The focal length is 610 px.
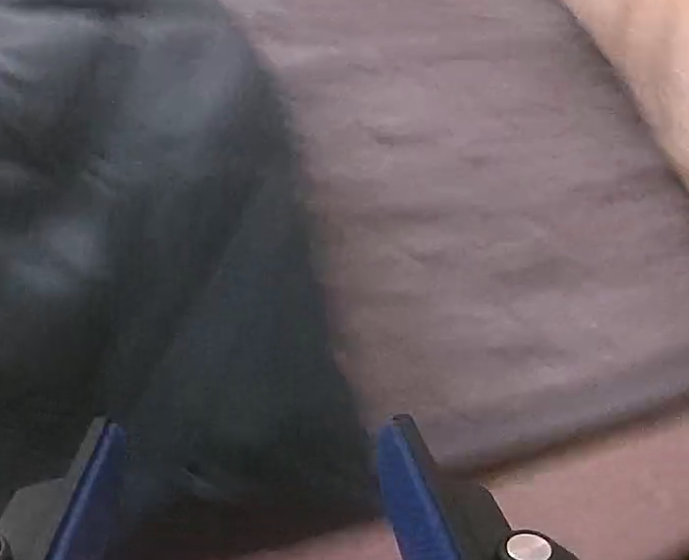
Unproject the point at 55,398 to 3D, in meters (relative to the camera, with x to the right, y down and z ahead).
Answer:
(-0.097, 0.041, 0.188)

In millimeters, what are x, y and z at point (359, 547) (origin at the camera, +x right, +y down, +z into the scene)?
(7, 92, 197)

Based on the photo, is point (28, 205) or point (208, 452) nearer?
point (208, 452)

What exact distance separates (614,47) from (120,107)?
0.863 ft

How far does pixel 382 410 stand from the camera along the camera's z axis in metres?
0.219

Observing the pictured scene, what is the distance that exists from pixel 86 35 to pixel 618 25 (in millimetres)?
276

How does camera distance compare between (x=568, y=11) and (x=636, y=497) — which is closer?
(x=636, y=497)

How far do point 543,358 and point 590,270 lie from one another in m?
0.051

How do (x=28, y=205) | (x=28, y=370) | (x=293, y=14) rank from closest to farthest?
(x=28, y=370) < (x=28, y=205) < (x=293, y=14)

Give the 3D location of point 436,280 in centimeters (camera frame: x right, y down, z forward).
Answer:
(3.8, 0.0, 24.8)

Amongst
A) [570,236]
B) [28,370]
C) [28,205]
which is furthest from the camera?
[570,236]

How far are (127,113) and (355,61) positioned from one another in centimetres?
13.2

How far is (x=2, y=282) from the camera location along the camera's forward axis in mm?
200

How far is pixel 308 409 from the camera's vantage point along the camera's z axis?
201 millimetres

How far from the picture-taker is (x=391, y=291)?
0.244 meters

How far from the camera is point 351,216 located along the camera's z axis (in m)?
0.262

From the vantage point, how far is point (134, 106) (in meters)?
0.241

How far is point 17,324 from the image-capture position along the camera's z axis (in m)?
0.193

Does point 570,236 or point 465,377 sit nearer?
point 465,377

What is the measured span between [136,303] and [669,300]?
0.226m

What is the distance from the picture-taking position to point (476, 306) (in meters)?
0.242

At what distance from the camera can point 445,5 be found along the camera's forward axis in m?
0.347

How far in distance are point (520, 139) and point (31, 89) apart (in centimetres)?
23.3
